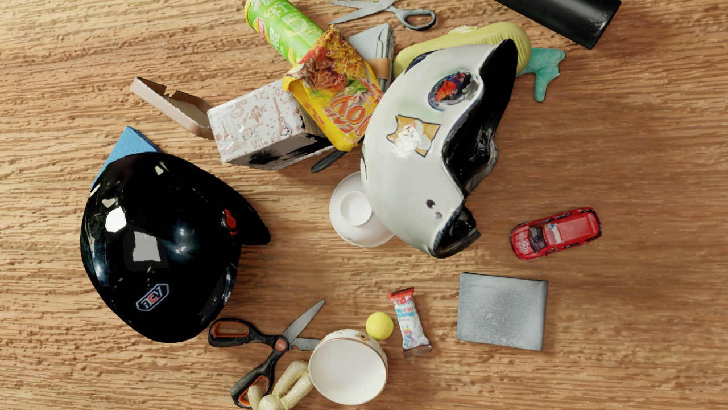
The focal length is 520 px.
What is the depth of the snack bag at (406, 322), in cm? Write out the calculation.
Endpoints: (400, 289), (419, 355)
Actual size ~ 10.0 cm
Apparent size = sqrt((419 - 400)**2 + (355 - 289)**2) = 69 px
Depth = focal length * actual size / apparent size = 520 * 10.0 / 69 = 75.4 cm
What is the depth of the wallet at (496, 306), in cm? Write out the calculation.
Endpoints: (458, 306), (545, 315)
Actual size ~ 12.3 cm
Apparent size = sqrt((545 - 458)**2 + (315 - 306)**2) = 87 px
Depth = focal length * actual size / apparent size = 520 * 12.3 / 87 = 73.5 cm
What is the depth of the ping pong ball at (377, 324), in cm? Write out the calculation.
Endpoints: (379, 311), (379, 340)
Actual size ~ 4.3 cm
Apparent size = 340 - 311 = 29 px
Depth = focal length * actual size / apparent size = 520 * 4.3 / 29 = 77.1 cm
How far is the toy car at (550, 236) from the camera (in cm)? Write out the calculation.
Endpoints: (511, 245), (599, 221)
Actual size ~ 12.5 cm
Apparent size = sqrt((599 - 511)**2 + (245 - 221)**2) = 91 px
Depth = focal length * actual size / apparent size = 520 * 12.5 / 91 = 71.4 cm
